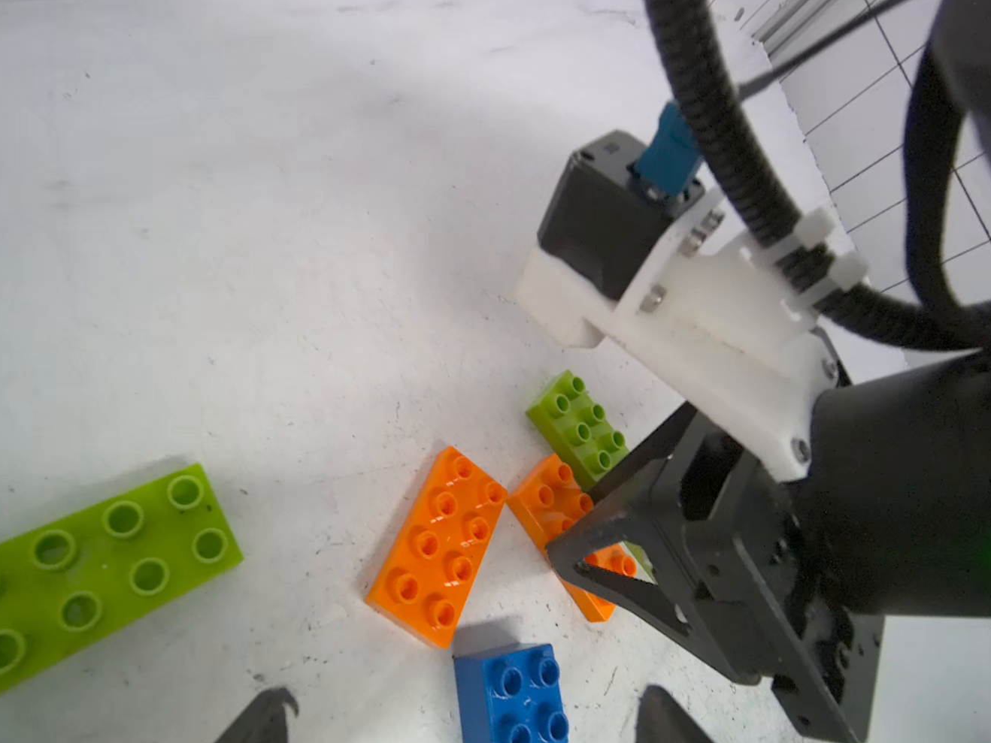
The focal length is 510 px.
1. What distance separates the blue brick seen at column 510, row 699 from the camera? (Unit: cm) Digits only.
16.7
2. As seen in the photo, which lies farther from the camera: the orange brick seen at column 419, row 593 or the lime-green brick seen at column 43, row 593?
orange brick
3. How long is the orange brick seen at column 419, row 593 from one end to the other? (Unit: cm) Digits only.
6.2
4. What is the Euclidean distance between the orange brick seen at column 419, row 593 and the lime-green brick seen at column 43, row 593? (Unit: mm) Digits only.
102
